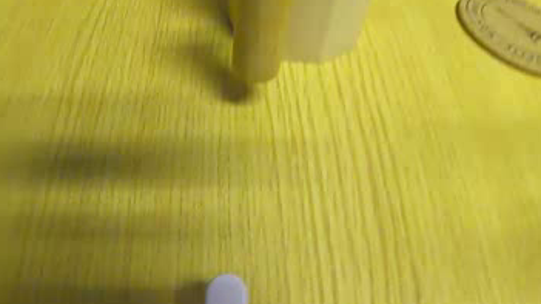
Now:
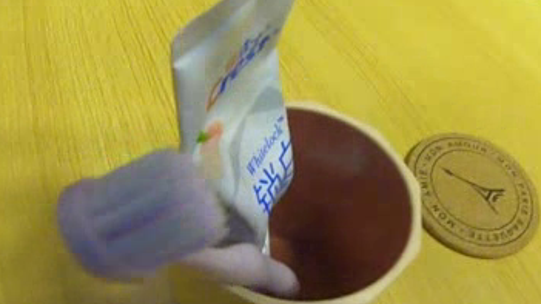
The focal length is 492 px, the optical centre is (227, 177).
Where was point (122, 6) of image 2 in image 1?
out of view
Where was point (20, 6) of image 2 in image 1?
out of view
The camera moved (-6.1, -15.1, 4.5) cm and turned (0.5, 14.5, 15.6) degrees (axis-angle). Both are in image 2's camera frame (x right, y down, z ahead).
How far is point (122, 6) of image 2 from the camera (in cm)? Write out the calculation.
Match in image 1: out of view, so can't triangulate
Estimated depth ~ 34.0 cm
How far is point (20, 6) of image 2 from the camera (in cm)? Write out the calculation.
Match in image 1: out of view, so can't triangulate
Estimated depth ~ 33.5 cm
